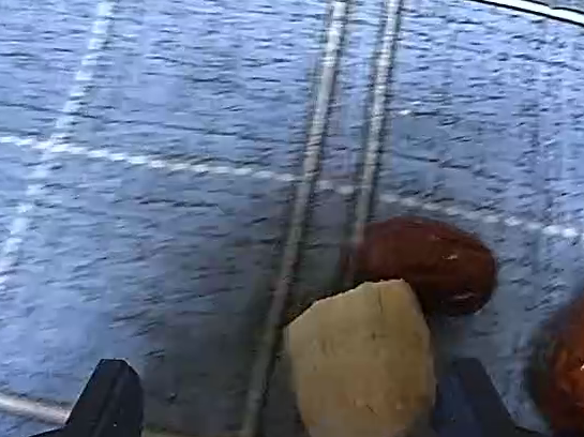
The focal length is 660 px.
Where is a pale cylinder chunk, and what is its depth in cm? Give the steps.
Location: (358, 349)
Opposite edges: (294, 387), (429, 347)
Size in pixels = √((429 - 294)² + (387 - 347)²) = 141 px
Actual size ≈ 2.7 cm
Distance = focal length · actual size / size in pixels = 660 · 2.7 / 141 = 12.6 cm
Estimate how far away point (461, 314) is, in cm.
14.4
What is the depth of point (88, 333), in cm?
14.5
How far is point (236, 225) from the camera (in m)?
0.16
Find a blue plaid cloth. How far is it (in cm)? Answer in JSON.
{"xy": [197, 5], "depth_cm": 19.4}
